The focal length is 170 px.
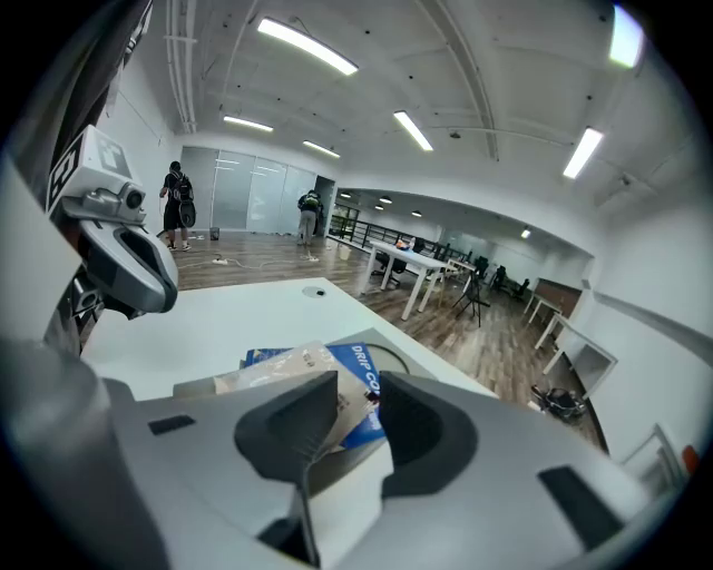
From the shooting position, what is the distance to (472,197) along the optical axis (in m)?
3.227

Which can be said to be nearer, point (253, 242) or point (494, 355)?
point (494, 355)

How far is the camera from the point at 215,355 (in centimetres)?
19.1

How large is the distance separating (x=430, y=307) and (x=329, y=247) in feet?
11.057

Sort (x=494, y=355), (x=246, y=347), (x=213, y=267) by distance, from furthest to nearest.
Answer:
1. (x=213, y=267)
2. (x=494, y=355)
3. (x=246, y=347)

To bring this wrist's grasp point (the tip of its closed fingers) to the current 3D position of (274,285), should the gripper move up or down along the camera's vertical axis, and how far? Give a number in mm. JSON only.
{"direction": "up", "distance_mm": 63}

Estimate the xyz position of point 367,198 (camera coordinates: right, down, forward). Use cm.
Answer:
(34.1, -332.5, 572.8)

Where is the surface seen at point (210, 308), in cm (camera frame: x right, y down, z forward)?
(-29.2, 3.9, 26.9)

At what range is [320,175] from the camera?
5204mm

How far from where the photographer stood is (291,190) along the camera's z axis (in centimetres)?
487.8

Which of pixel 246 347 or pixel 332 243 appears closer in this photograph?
pixel 246 347

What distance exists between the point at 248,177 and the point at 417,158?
483.1cm

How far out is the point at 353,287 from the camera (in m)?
2.587

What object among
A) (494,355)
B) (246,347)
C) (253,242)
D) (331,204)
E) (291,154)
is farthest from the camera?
(331,204)

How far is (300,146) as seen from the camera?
14.195ft

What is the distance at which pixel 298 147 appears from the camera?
431.4 centimetres

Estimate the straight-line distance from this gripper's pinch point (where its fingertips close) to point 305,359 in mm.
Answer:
51

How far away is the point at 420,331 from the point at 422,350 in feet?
5.492

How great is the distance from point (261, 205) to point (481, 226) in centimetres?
705.6

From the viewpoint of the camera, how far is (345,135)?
161.57 inches

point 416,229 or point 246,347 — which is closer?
point 246,347

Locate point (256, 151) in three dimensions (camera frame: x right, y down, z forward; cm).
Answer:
(-295.7, -403.2, 367.7)

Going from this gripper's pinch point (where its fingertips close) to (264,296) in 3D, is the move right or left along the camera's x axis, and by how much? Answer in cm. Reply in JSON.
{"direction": "left", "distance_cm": 21.1}

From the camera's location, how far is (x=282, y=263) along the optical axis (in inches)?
109.38

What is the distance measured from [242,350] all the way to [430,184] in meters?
5.057

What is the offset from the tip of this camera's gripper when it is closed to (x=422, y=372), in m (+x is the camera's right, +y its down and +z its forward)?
(0.084, 0.045, 0.074)

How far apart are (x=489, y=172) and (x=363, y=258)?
151.00 inches
